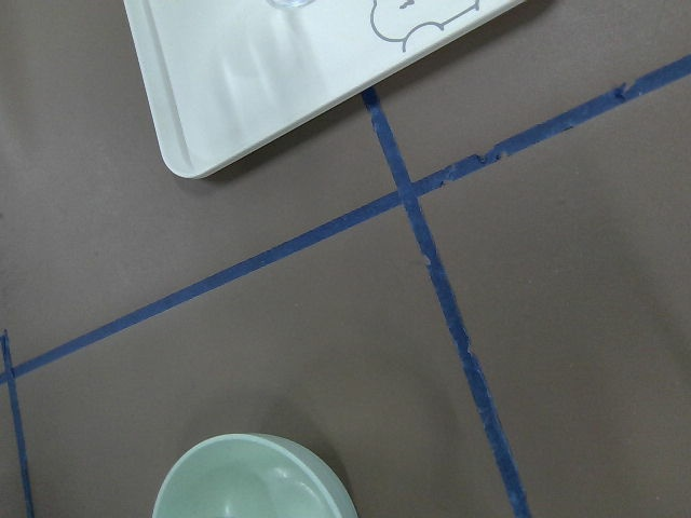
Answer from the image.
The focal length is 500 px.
### Of the point at (x=75, y=351) and the point at (x=326, y=92), which one is farther from the camera?
The point at (x=75, y=351)

### what is distance between the point at (x=563, y=114) and the point at (x=654, y=52)
Approximately 55 millimetres

### Compute the depth of the point at (x=654, y=52) in camera coordinates.
Approximately 268 millimetres

### Tell me the distance between the camera and the point at (x=441, y=203).
Approximately 308 millimetres

### At what distance from the camera does the point at (x=563, y=114) appear?
Approximately 284 millimetres

### What's the depth to the point at (x=471, y=210)?
Approximately 300 millimetres

### Tell me if the point at (x=564, y=298) is nearer to the camera than 200 millimetres. Return a boolean.
False

